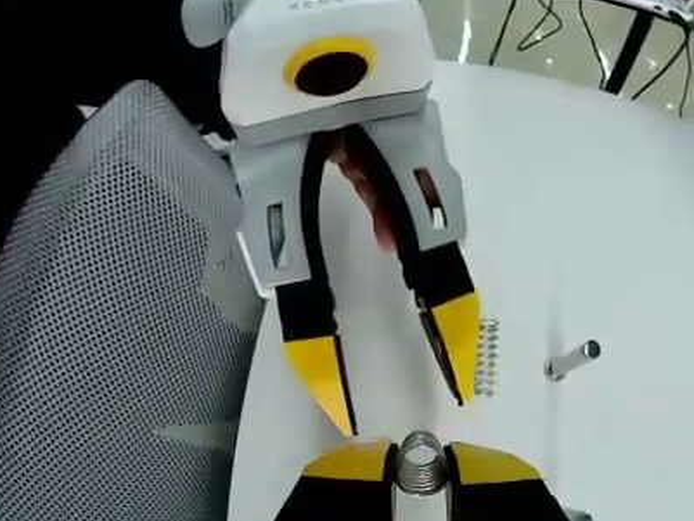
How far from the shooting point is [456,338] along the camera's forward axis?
140 mm

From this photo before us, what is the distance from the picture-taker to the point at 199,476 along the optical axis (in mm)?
226

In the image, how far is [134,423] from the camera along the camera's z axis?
0.628 feet

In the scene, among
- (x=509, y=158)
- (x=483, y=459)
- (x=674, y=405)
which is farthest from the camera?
(x=509, y=158)

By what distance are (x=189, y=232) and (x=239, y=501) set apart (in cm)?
18.5

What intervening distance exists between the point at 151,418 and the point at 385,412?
0.522 ft

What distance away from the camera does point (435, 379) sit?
0.759 ft

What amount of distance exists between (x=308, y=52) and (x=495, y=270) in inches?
9.02

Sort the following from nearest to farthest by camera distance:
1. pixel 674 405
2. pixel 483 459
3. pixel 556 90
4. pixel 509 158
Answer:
pixel 483 459
pixel 674 405
pixel 509 158
pixel 556 90

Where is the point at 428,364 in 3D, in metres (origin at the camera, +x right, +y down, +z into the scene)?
(0.054, 0.070, 0.238)

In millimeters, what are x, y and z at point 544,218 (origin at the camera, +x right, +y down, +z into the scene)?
(173, -41, 292)

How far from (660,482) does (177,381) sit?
0.365 metres

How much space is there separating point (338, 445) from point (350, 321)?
0.088m

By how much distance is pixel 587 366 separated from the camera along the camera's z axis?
8.67 inches

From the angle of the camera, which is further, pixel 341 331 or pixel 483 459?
pixel 341 331

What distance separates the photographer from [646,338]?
0.731 feet

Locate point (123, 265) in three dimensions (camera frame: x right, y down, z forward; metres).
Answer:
(-0.139, -0.001, 0.198)

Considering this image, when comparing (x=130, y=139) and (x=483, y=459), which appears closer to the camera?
(x=483, y=459)

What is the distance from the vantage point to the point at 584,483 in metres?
0.175

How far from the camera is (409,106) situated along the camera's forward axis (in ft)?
0.423

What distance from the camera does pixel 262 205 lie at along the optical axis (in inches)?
5.54

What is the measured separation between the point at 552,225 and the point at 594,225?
1.81 inches

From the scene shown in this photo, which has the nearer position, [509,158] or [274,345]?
[274,345]
